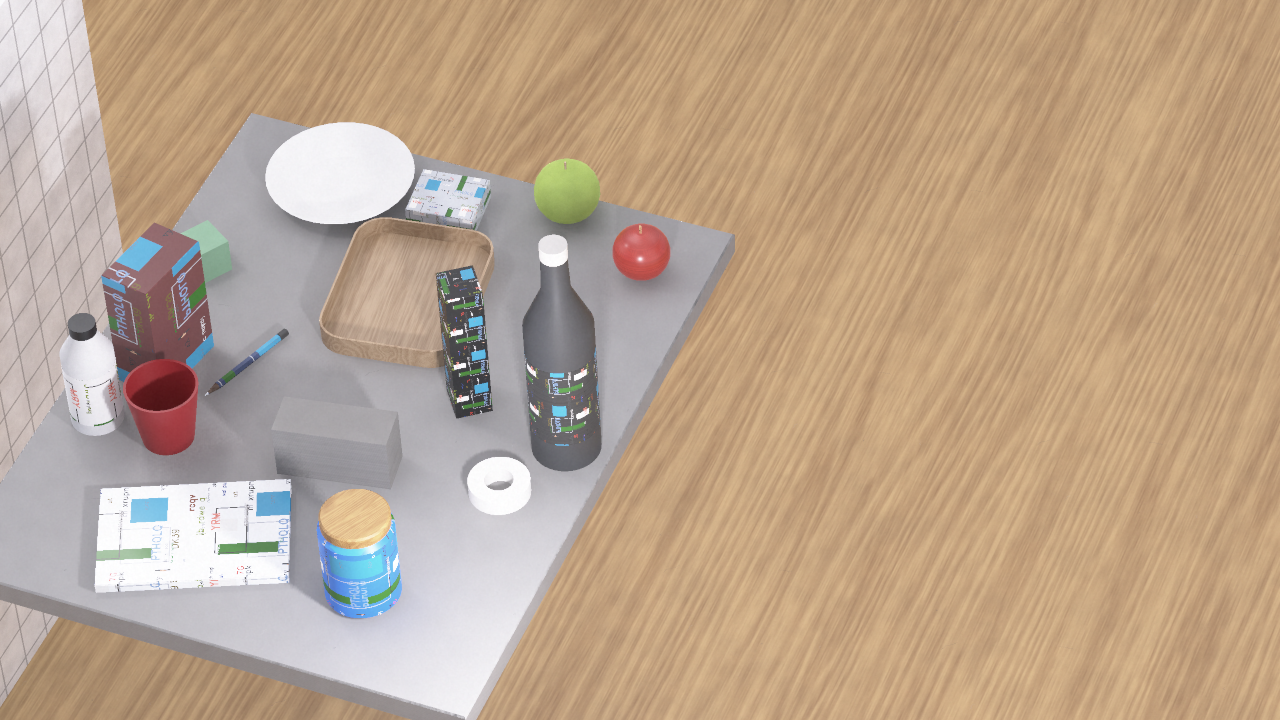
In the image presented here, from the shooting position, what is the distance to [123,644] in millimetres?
5615

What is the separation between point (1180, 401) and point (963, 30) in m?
0.778

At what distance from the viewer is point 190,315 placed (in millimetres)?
4932

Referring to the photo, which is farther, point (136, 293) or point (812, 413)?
point (812, 413)

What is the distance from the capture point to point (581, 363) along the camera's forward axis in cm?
474.4

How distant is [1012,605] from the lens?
18.399 feet

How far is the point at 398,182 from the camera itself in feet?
16.928

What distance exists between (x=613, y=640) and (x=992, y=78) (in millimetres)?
1150

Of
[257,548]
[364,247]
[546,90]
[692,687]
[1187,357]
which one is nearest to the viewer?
[257,548]

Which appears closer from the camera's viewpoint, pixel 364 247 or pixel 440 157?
pixel 364 247

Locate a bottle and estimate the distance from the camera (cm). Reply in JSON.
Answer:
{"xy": [561, 367], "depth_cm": 473.7}

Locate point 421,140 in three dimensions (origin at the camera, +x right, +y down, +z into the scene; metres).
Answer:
(-0.302, -0.304, 6.250)

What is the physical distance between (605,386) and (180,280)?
476mm

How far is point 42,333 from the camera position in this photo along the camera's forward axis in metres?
5.396

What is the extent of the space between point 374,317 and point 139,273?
0.298 m

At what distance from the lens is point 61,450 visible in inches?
192.85

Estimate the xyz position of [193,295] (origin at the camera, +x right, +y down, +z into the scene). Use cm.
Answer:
(-48.7, -7.0, 492.1)

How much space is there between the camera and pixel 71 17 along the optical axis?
525.5 centimetres

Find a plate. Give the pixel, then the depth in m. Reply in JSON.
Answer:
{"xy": [340, 173], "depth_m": 5.188}
